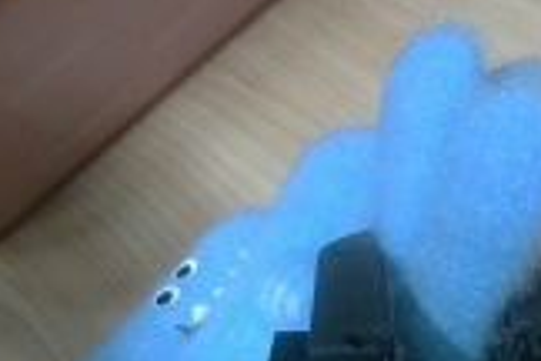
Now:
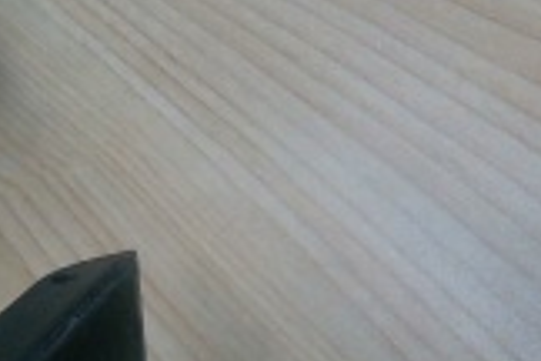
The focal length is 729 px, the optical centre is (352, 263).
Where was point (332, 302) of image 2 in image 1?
out of view
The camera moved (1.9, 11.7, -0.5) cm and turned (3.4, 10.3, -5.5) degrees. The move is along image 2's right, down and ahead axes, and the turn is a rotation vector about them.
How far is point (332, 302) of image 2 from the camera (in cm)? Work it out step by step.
Same point in image 1: out of view, so can't triangulate
Depth by eye ≈ 12.7 cm
